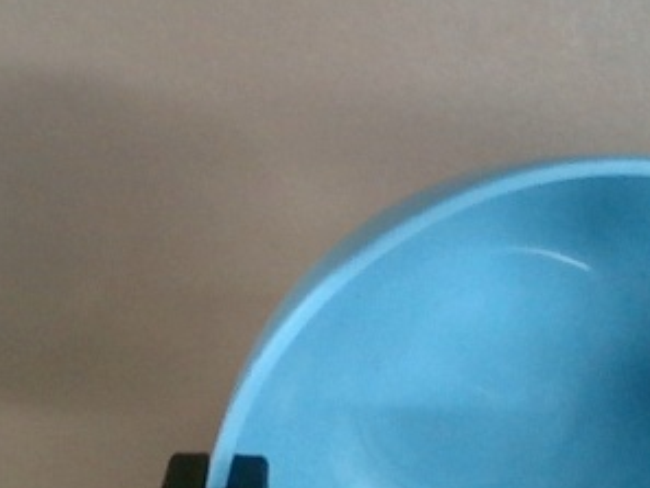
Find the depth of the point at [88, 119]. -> 33 cm
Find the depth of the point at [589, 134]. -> 38 cm
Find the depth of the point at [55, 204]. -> 34 cm
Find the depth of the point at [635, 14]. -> 37 cm
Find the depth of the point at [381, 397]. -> 19 cm
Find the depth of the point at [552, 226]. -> 18 cm
